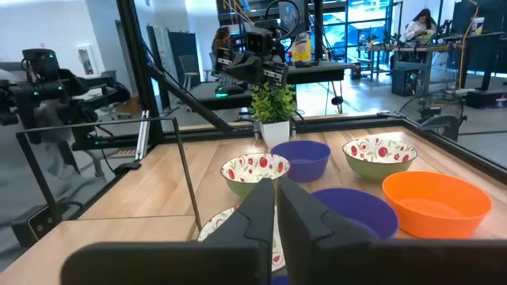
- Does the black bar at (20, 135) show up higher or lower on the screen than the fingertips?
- higher
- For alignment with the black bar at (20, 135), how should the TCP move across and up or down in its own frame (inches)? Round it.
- 12 in to the left, 2 in down
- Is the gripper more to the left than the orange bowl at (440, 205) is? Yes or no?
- yes
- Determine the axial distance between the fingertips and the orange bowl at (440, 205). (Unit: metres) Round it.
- ~0.23 m
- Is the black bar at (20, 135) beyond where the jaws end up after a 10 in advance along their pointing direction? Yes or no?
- no
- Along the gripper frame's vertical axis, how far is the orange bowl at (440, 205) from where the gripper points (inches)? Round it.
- 7 in down
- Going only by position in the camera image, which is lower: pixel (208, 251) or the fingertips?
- pixel (208, 251)
